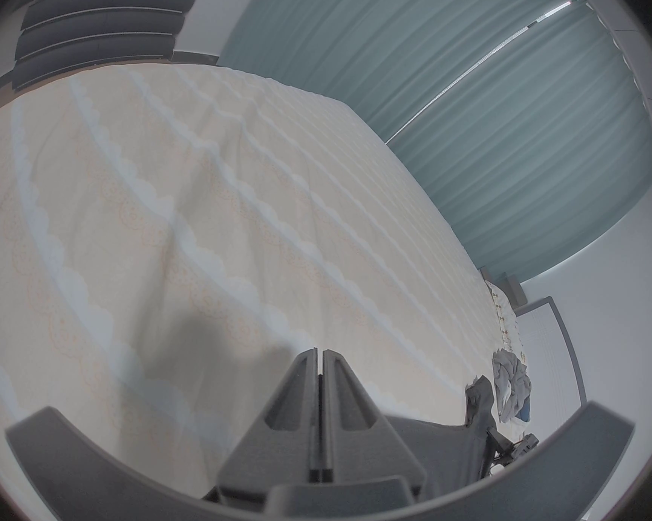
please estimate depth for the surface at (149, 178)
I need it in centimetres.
10.8 centimeters.
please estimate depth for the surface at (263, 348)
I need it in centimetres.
11.5 centimeters.
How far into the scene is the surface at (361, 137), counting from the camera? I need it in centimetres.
62.4 centimeters.
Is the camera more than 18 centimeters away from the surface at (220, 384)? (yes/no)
No.
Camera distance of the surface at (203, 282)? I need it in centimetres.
10.9 centimeters.
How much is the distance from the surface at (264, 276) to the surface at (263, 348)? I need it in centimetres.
5.1 centimeters.
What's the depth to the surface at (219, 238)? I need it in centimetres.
12.9 centimeters.
